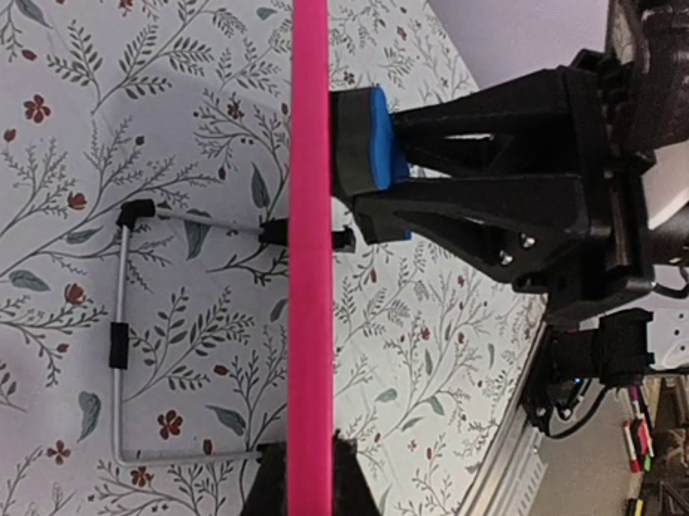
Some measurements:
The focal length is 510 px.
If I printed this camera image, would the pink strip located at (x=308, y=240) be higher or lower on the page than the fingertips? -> higher
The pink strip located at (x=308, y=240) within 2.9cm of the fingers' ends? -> no
